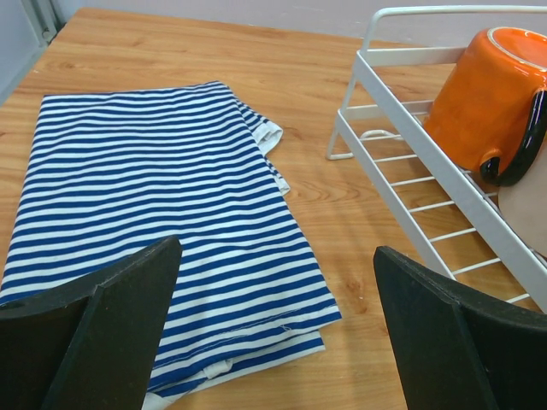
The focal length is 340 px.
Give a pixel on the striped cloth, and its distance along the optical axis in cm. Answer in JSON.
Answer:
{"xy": [155, 196], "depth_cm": 26.3}

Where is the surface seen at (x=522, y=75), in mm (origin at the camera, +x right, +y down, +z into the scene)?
(162, -88, 219)

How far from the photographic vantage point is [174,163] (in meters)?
0.29

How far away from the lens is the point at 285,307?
221mm

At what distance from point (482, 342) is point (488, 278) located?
9.22 inches

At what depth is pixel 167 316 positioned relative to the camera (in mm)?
208

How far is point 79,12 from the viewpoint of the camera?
0.45 meters

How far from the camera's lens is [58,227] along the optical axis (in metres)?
0.24

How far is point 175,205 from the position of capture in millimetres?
261

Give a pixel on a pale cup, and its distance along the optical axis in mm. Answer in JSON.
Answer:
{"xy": [528, 210], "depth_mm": 230}

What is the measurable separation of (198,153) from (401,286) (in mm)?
230

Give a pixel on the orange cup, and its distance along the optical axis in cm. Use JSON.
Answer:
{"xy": [484, 94], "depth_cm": 24.0}

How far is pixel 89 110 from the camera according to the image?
0.31 m

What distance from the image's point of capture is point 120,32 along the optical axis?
434mm

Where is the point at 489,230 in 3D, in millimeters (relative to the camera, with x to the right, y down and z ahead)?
(103, 11, 162)

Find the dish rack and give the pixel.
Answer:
(402, 106)

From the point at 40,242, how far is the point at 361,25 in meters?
0.50

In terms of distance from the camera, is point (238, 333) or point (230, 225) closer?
point (238, 333)

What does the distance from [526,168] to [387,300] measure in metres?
0.17

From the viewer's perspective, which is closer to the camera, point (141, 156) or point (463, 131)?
point (463, 131)

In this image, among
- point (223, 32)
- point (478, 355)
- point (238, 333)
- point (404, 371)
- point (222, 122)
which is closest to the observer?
point (478, 355)
